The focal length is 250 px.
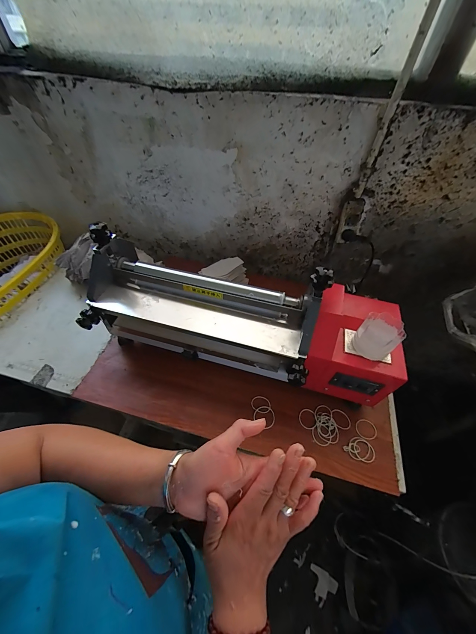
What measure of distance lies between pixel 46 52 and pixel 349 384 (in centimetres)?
132.9

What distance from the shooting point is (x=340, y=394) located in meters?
0.619

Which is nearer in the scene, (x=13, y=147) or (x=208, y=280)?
(x=208, y=280)

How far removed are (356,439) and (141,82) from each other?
3.653ft

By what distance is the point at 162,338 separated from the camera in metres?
0.618

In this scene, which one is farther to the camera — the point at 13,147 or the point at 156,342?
the point at 13,147

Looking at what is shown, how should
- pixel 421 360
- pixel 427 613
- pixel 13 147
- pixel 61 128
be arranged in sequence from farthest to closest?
pixel 421 360 > pixel 13 147 > pixel 61 128 > pixel 427 613

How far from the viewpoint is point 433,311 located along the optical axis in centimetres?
108.9

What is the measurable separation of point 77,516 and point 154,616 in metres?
0.104

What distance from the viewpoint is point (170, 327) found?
580mm

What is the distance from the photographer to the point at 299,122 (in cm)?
67.1

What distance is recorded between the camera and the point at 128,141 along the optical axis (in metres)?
0.820

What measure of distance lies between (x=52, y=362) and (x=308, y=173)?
950 mm

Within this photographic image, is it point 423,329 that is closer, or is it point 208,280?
point 208,280

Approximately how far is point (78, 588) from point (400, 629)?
97.1 cm

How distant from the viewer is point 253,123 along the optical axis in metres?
0.693

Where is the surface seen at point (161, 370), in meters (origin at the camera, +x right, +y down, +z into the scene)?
(-0.218, 0.153, 0.710)

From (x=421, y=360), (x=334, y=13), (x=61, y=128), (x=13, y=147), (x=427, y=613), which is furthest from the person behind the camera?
(x=421, y=360)

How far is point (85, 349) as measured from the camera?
2.472 ft

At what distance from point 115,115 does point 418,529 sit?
1.709 m

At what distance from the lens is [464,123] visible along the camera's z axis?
1.972 ft

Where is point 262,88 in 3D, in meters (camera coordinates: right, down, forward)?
(0.066, -0.612, 0.667)

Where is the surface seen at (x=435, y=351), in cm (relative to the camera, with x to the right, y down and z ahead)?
(102.7, 18.2, 129.7)
